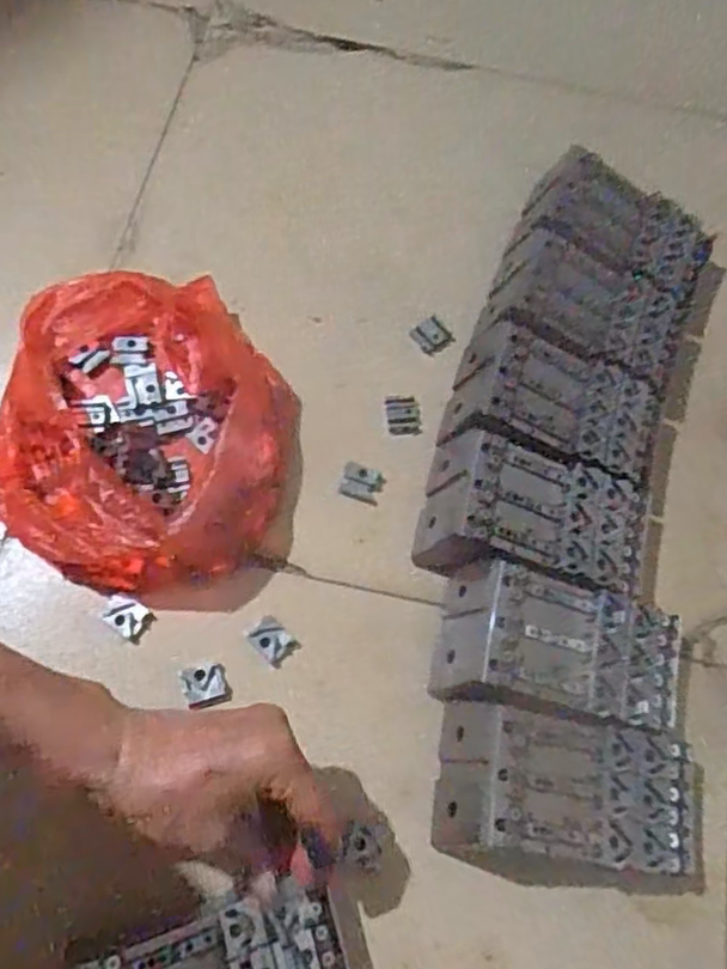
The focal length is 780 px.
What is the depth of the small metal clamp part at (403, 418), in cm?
56.7
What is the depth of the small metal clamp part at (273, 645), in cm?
50.4
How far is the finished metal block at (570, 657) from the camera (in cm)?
48.5
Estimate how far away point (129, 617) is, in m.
0.501
